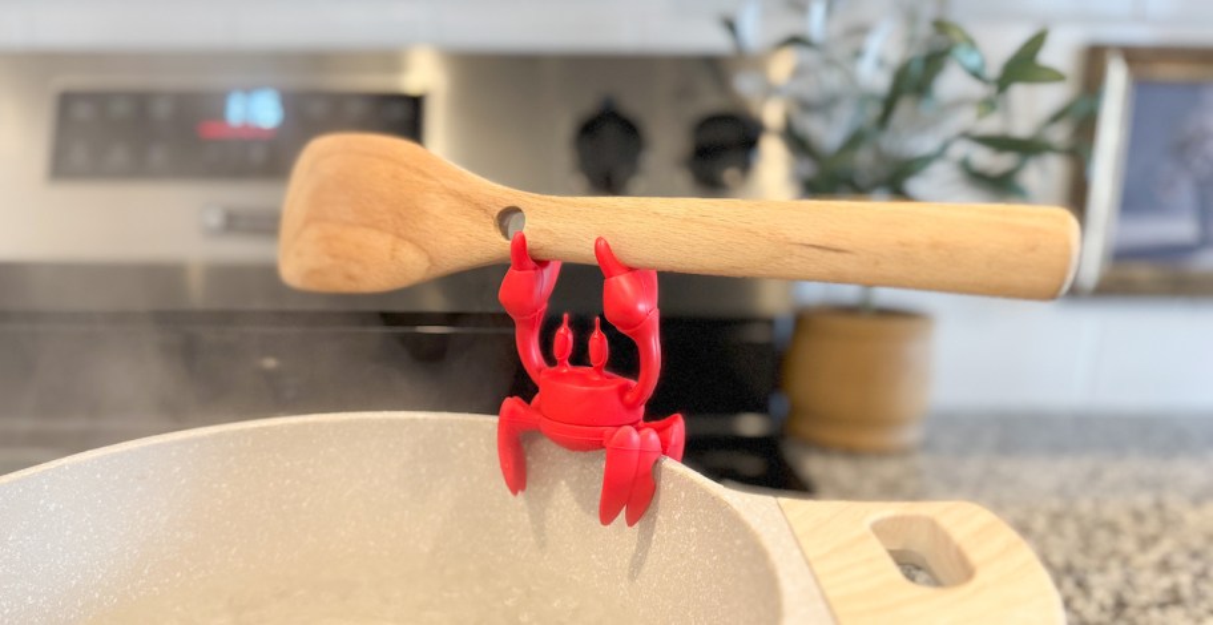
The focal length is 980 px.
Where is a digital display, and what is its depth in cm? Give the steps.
Pixel: (210, 129)
Edge pixels: (56, 142), (420, 113)
Size in the image = sqrt((420 - 56)^2 + (142 - 113)^2) = 365 px
Actual size: about 25.7 cm
Depth = focal length * actual size / size in the image = 980 * 25.7 / 365 = 69.0 cm
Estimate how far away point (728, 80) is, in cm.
72.6
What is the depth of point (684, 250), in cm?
35.9
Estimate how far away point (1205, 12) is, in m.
0.798
